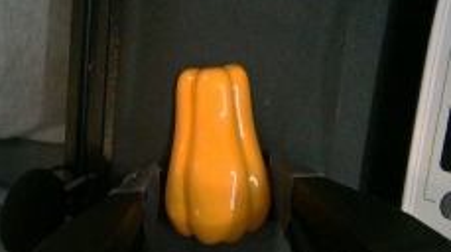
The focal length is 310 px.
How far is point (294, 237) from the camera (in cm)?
12.2
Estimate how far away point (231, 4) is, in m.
0.153
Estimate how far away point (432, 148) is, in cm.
13.0
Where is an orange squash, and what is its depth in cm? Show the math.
Pixel: (217, 189)
Edges: (172, 154), (260, 154)
Apparent size = 260 - 172 = 88 px
Physical size ~ 4.0 cm
Distance from the camera = focal length * physical size / apparent size = 310 * 4.0 / 88 = 14.1 cm
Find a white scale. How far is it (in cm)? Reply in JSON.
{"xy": [428, 189], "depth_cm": 13.0}
